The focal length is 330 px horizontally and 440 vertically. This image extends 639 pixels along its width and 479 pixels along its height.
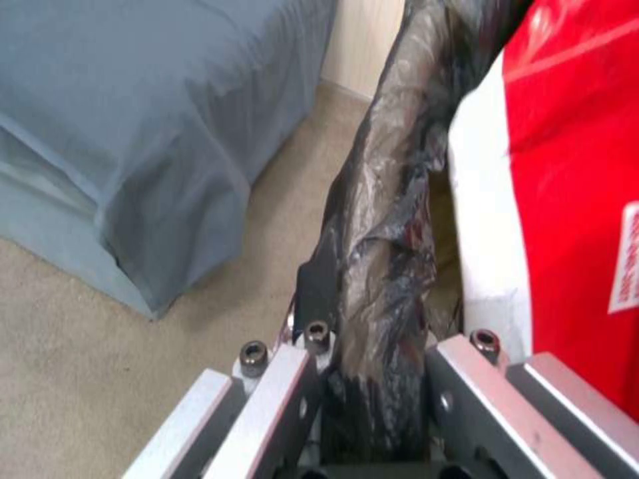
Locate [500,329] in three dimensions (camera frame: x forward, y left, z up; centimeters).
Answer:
(12.7, -7.1, -2.4)

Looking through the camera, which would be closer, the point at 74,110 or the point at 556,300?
the point at 556,300

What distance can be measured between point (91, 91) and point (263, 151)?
25.3 centimetres

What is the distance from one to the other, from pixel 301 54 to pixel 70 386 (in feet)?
1.719

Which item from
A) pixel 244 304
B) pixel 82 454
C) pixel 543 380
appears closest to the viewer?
pixel 543 380

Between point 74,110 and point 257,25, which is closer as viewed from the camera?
point 74,110

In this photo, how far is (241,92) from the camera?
41.4 centimetres

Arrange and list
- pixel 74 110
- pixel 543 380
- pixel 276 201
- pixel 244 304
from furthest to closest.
pixel 276 201 → pixel 244 304 → pixel 74 110 → pixel 543 380

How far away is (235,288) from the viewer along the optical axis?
0.555 m

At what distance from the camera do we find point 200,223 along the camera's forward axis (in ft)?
1.232

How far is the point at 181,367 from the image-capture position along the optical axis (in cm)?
46.7

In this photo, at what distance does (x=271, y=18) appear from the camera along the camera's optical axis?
484mm

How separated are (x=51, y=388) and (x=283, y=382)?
487mm

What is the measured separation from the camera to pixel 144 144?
297 mm

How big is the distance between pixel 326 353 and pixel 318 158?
70.7cm

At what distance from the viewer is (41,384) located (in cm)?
41.9

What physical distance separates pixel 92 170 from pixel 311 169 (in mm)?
520

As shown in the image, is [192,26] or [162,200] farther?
[192,26]

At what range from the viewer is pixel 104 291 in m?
0.499

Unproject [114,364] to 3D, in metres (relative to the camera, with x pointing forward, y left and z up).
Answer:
(0.451, 0.282, -0.123)

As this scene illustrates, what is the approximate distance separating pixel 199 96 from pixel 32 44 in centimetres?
15.3

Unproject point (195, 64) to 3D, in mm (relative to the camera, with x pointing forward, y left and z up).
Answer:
(358, 134, 150)

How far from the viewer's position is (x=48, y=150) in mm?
282
